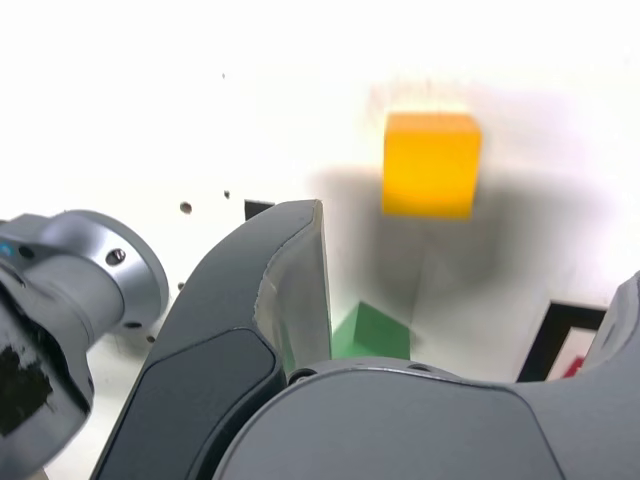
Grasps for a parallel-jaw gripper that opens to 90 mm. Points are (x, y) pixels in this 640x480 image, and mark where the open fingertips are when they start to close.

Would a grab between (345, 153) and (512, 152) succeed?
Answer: Yes

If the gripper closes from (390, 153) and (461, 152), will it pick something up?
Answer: No

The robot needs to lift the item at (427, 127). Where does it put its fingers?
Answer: [[363, 156], [491, 159]]

